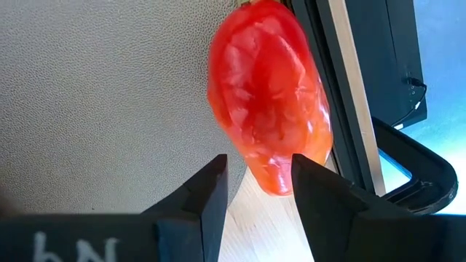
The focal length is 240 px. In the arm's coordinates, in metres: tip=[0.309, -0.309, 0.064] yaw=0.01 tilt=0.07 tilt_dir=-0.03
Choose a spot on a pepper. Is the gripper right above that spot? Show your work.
Pepper: at (269, 95)
Where the gripper would land: (248, 151)
Offset right in the image ≈ 0.009 m
Offset up in the image ≈ 0.030 m
Image right, in the arm's axes = (cos(yaw), sin(yaw)) = (cos(0.01), sin(0.01)) = (1.000, 0.010)
Image up, in the arm's axes = (-sin(yaw), cos(yaw)) = (-0.010, 1.000)
Move = offset right × image right + offset up × image up = 0.009 × (1.000, 0.010) + 0.030 × (-0.010, 1.000) = (0.009, 0.030) m
Goal = tip + move = (0.309, -0.309) + (0.009, 0.030) = (0.318, -0.279) m
Distance to move = √(0.009² + 0.030²) = 0.031 m
Lined up (within 0.02 m)? 0.031 ≥ 0.02, so no
